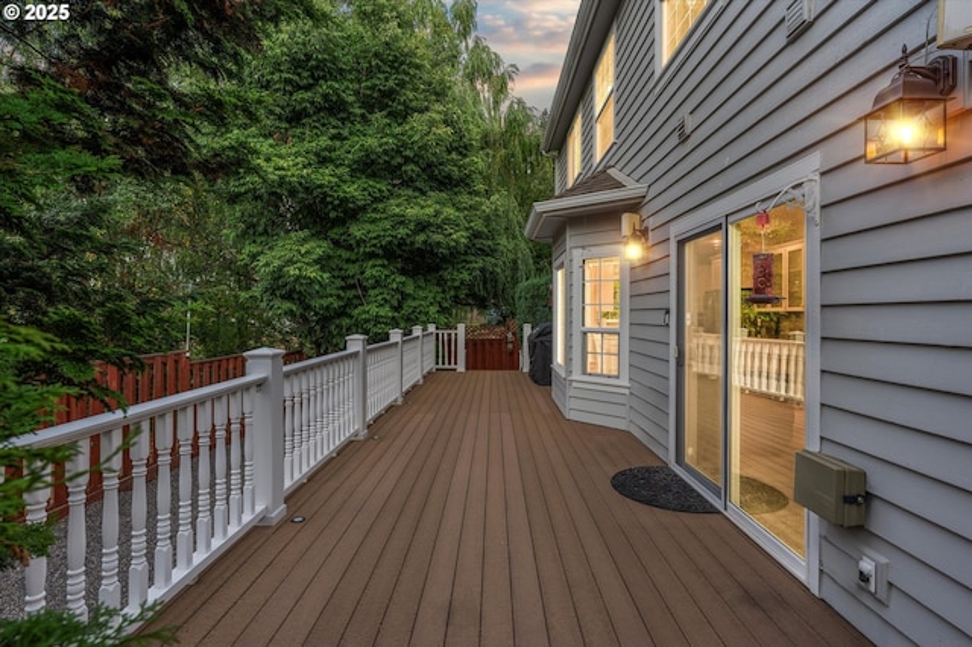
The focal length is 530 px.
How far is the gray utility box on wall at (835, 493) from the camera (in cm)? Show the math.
Endpoints: (831, 456), (831, 524)
Actual size ≈ 26.9 cm
Size in pixels = 524 - 456 = 68 px
Depth = focal length · actual size / size in pixels = 530 · 26.9 / 68 = 209.7 cm
